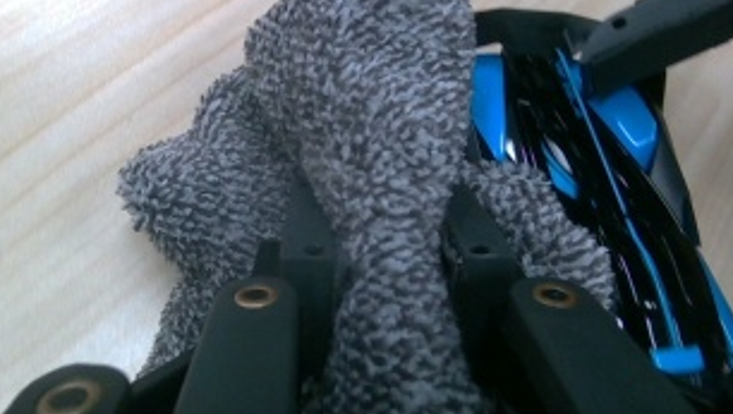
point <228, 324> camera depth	63 millimeters
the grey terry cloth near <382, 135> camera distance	76 millimeters
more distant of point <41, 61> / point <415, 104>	Point <41, 61>
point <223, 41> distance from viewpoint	149 millimeters
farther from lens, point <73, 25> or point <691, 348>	Point <73, 25>
